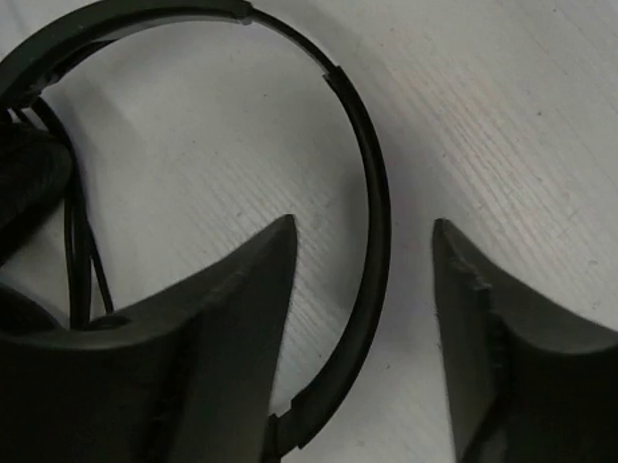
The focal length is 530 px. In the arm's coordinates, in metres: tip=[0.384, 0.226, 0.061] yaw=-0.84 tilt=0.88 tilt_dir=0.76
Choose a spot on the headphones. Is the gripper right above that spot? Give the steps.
Headphones: pixel (18, 166)
Spot straight below the gripper: (370, 219)
Error right in the picture ~ -0.110 m
Error up in the picture ~ 0.018 m
Picture right, in the arm's axes = (cos(yaw), sin(yaw)) = (cos(-0.84), sin(-0.84)) = (0.667, -0.745)
Picture up, in the arm's axes = (-sin(yaw), cos(yaw)) = (0.745, 0.667)
Move = error right * picture right + error up * picture up = -0.110 * (0.667, -0.745) + 0.018 * (0.745, 0.667) = (-0.060, 0.094) m
New position = tip + move = (0.384, 0.226) + (-0.060, 0.094) = (0.324, 0.320) m
Distance to move = sqrt((-0.060)**2 + 0.094**2) = 0.112 m
Lined up (within 0.02 m)? 0.112 >= 0.02, so no
